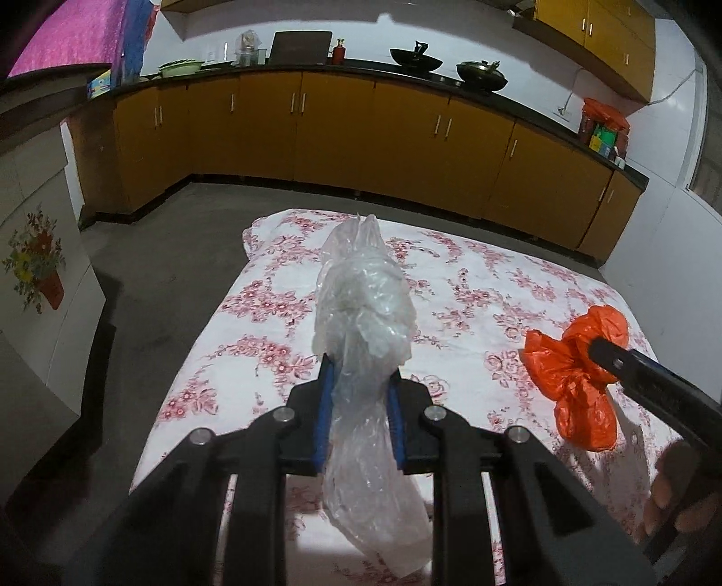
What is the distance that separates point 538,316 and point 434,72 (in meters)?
1.818

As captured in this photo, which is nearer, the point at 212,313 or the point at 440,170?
the point at 212,313

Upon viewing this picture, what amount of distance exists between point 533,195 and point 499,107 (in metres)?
0.561

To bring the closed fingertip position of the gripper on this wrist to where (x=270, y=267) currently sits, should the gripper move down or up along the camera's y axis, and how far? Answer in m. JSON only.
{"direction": "up", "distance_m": 0.059}

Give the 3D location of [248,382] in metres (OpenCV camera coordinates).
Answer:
(-0.067, 0.053, 0.153)

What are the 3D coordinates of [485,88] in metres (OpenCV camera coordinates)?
(0.729, -1.196, 1.150)

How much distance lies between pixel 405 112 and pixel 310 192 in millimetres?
712

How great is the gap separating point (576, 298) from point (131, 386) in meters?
0.992

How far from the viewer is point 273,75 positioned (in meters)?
1.054

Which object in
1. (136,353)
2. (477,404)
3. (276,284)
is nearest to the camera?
(477,404)

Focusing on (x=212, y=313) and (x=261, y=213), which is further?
(x=261, y=213)

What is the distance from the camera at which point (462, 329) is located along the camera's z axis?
21.1 cm

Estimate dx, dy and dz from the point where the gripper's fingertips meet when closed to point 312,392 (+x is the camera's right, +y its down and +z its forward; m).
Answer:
(-0.015, -0.003, -0.045)

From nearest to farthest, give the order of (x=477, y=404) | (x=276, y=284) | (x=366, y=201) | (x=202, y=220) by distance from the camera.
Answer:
(x=477, y=404), (x=276, y=284), (x=202, y=220), (x=366, y=201)

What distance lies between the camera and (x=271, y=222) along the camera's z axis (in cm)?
32.3

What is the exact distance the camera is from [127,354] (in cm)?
61.6

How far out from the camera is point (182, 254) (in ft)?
3.236

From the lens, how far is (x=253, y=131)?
4.186 ft

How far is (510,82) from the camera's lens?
1.270 metres

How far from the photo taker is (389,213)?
57.60 inches

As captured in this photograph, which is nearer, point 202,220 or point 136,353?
point 136,353

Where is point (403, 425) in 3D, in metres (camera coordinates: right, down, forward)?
(0.013, 0.038, 0.073)

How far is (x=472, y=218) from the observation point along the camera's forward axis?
1535mm

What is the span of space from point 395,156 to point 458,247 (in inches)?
48.13

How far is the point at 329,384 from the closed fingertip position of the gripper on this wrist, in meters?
0.039

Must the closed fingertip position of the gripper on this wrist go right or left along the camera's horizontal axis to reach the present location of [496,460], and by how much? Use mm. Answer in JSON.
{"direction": "right", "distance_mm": 38}

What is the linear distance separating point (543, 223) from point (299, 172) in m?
1.510
